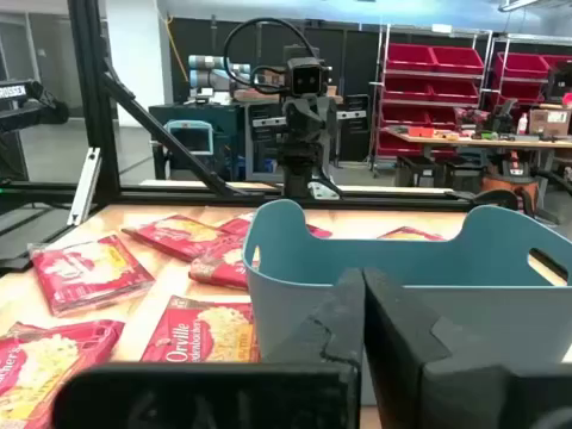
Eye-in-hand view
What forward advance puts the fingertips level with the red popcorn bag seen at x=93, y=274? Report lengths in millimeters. approximately 302 millimeters
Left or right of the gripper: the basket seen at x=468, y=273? right
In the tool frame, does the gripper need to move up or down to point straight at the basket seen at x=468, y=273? down
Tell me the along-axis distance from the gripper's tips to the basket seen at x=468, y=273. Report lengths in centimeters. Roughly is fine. approximately 28 centimeters
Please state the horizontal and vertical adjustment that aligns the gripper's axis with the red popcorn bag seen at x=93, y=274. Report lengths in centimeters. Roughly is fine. 28 centimeters to the left, 17 centimeters down
